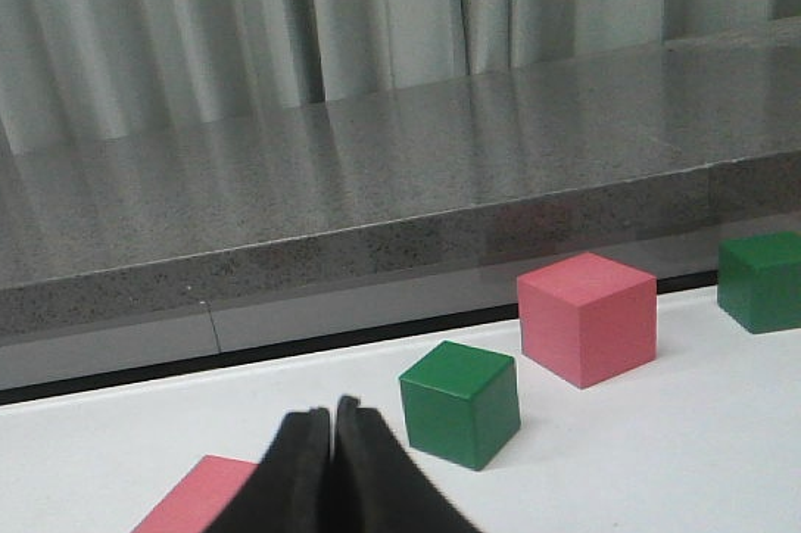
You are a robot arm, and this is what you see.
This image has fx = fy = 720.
1. How far forward along the gripper's axis does the pink cube at [586, 306] sit relative to the gripper's fingertips, in centimetres? A rough figure will do. Answer in JSON.
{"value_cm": 31}
2. How far must I translate sideways so my jaws align with the pink cube at [586, 306], in centimetres? A rough figure will do. Answer in JSON. Count left as positive.
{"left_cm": -16}
